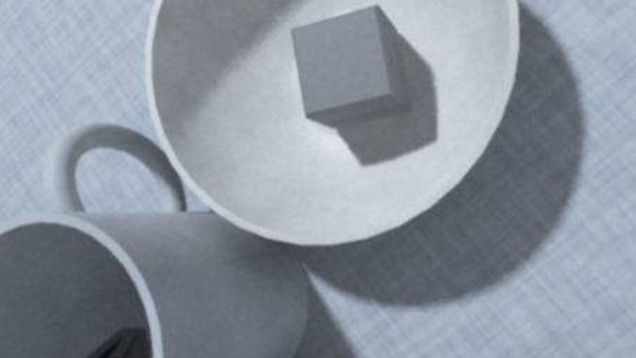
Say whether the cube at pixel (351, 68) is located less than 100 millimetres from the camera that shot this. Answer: no
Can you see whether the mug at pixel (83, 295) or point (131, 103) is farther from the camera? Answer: point (131, 103)
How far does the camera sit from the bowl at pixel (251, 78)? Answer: approx. 280 millimetres
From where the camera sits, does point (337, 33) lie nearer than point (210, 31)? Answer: yes
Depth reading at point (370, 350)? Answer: approx. 264 millimetres
